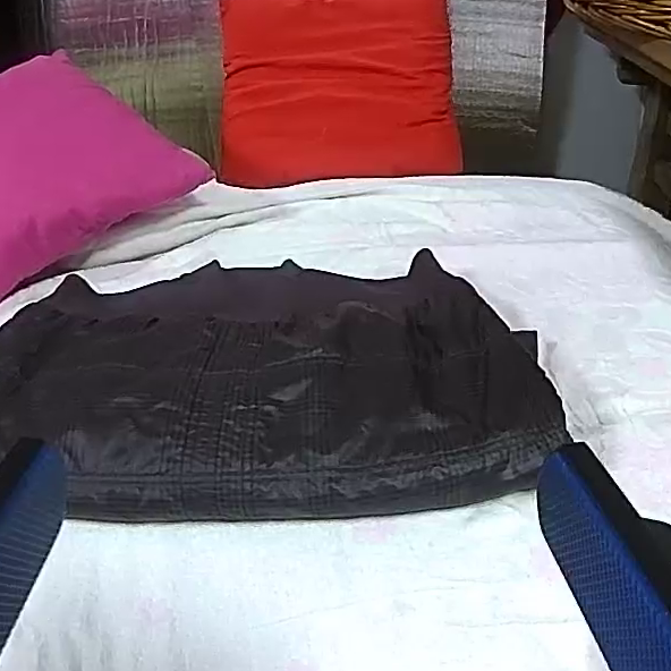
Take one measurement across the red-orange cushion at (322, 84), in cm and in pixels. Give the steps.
Physical span ≈ 38.7 cm
Edge pixels: (222, 92), (453, 75)
Span in pixels = √((453 − 222)² + (92 − 75)²) = 232 px
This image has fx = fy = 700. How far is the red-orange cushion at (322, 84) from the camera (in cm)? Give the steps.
Depth = focal length × physical span ÷ span in pixels = 700 × 38.7 ÷ 232 = 116.8 cm
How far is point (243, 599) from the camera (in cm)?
42.5
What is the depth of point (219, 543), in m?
0.465
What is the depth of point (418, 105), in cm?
109.2
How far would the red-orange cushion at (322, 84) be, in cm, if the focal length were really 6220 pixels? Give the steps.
Depth = focal length × physical span ÷ span in pixels = 6220 × 38.7 ÷ 232 = 1037.6 cm
